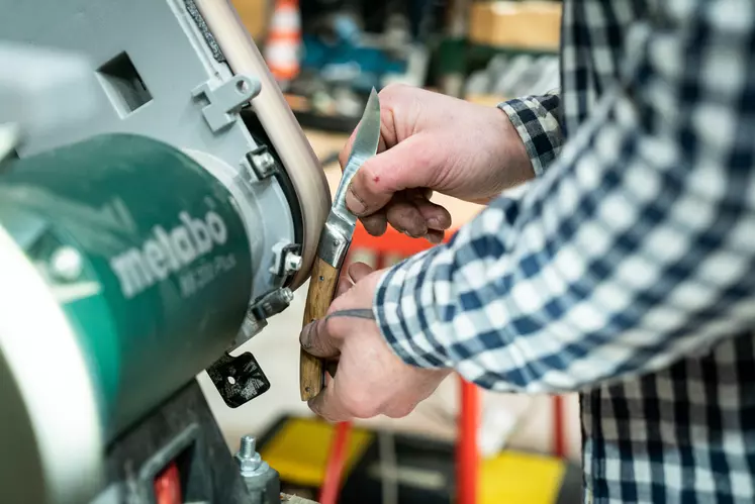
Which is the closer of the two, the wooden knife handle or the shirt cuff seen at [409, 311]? the shirt cuff
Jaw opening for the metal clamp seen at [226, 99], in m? 0.029 m
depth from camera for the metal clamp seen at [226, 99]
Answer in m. 0.777 m
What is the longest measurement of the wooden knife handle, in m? 0.100 m
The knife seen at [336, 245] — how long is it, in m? 0.226 m
